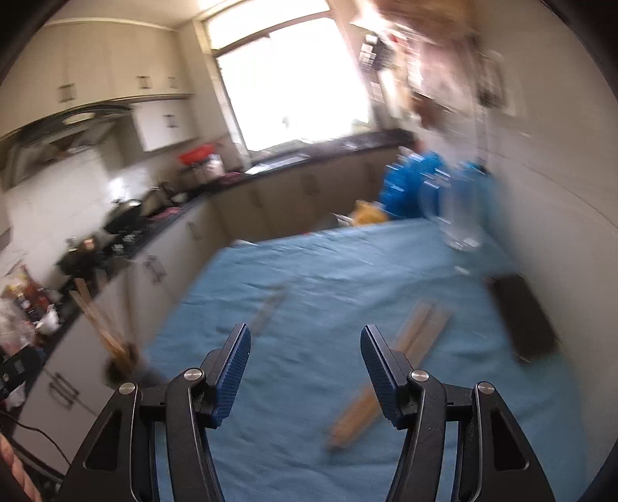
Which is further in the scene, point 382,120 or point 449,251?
point 382,120

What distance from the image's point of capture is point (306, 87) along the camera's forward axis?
154.1 cm

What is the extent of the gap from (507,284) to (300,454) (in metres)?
0.374

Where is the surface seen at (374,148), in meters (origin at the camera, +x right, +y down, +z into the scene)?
(0.407, -0.690, 1.221)

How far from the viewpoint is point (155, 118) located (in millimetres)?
1249

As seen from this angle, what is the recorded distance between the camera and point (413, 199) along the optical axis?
2.176 ft

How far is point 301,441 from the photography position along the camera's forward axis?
204 millimetres

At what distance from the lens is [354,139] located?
153.0 centimetres

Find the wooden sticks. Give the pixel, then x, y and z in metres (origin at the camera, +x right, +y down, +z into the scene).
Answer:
(418, 332), at (0.151, 0.087, 0.281)

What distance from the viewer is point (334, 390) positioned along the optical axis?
0.820ft

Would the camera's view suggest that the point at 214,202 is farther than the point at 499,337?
Yes

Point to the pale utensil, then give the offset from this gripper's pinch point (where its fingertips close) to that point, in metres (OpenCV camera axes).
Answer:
(270, 304), offset (-0.061, 0.031, 0.286)

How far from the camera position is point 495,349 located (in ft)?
0.696

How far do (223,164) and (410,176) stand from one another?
71.34 inches

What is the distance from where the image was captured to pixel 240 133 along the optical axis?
182.4cm

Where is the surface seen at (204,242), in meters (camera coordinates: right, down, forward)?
(-0.660, -0.160, 1.458)

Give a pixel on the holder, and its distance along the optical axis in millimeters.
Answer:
[120,367], 231 millimeters

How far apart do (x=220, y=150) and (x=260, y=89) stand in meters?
0.671

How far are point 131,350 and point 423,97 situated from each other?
111.5cm

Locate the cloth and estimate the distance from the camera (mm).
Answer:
(289,424), 224 mm

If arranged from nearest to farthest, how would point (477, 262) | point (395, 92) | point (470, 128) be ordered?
1. point (477, 262)
2. point (470, 128)
3. point (395, 92)

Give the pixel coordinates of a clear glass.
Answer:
[459,216]
